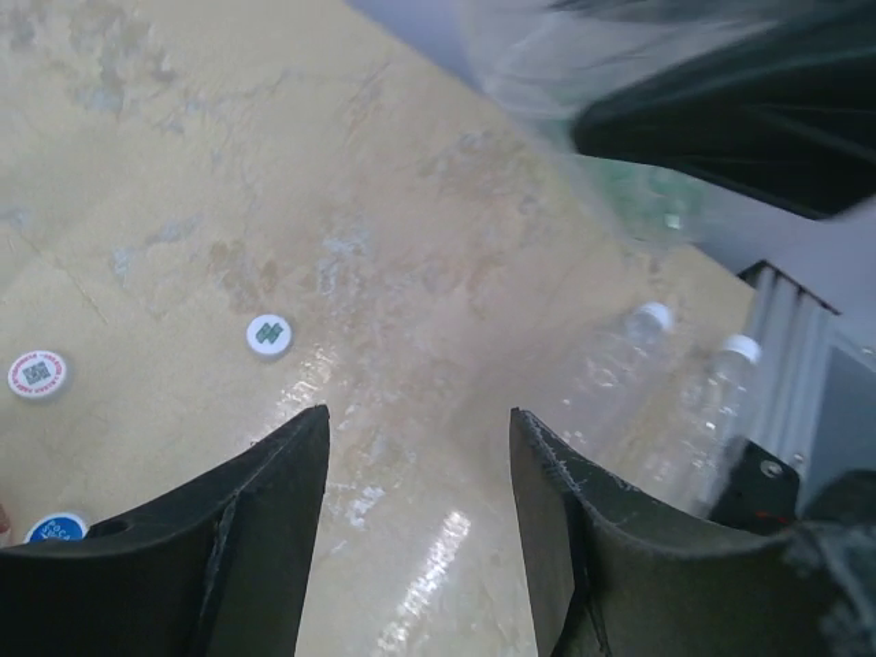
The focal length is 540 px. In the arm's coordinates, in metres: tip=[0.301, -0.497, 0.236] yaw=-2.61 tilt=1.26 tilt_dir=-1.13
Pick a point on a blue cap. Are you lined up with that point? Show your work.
Blue cap: pixel (59, 526)
Spot straight below the gripper: (338, 501)
Offset right in the picture ≈ -0.149 m
Offset up in the picture ≈ -0.019 m
Picture right, in the arm's axes = (cos(yaw), sin(yaw)) = (cos(-2.61), sin(-2.61)) = (-0.862, -0.507)
Picture up, in the arm's axes = (-sin(yaw), cos(yaw)) = (0.507, -0.862)
Move = offset right × picture right + offset up × picture up = -0.149 × (-0.862, -0.507) + (-0.019) × (0.507, -0.862) = (0.119, 0.092) m
Goal = tip + move = (0.301, -0.497) + (0.119, 0.092) = (0.420, -0.405) m
Length of the move = √(0.119² + 0.092²) = 0.150 m
Lined up (within 0.02 m)? 0.150 ≥ 0.02, so no
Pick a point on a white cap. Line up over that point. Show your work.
White cap: pixel (37, 375)
Spot straight below the gripper: (338, 501)
Offset right in the picture ≈ -0.181 m
Offset up in the picture ≈ 0.063 m
Picture right, in the arm's axes = (cos(yaw), sin(yaw)) = (cos(-2.61), sin(-2.61)) = (-0.862, -0.507)
Picture up, in the arm's axes = (-sin(yaw), cos(yaw)) = (0.507, -0.862)
Move = offset right × picture right + offset up × picture up = -0.181 × (-0.862, -0.507) + 0.063 × (0.507, -0.862) = (0.188, 0.037) m
Goal = tip + move = (0.301, -0.497) + (0.188, 0.037) = (0.489, -0.460) m
Length of the move = √(0.188² + 0.037²) = 0.192 m
Lined up before the move (within 0.02 m)? 0.192 ≥ 0.02, so no
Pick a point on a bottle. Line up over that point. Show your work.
Bottle: pixel (589, 400)
Spot straight below the gripper: (338, 501)
Offset right in the picture ≈ 0.191 m
Offset up in the picture ≈ 0.082 m
Picture right, in the arm's axes = (cos(yaw), sin(yaw)) = (cos(-2.61), sin(-2.61)) = (-0.862, -0.507)
Picture up, in the arm's axes = (-sin(yaw), cos(yaw)) = (0.507, -0.862)
Move = offset right × picture right + offset up × picture up = 0.191 × (-0.862, -0.507) + 0.082 × (0.507, -0.862) = (-0.123, -0.168) m
Goal = tip + move = (0.301, -0.497) + (-0.123, -0.168) = (0.178, -0.665) m
Length of the move = √((-0.123)² + (-0.168)²) = 0.208 m
Lined up before the move (within 0.02 m)? 0.208 ≥ 0.02, so no
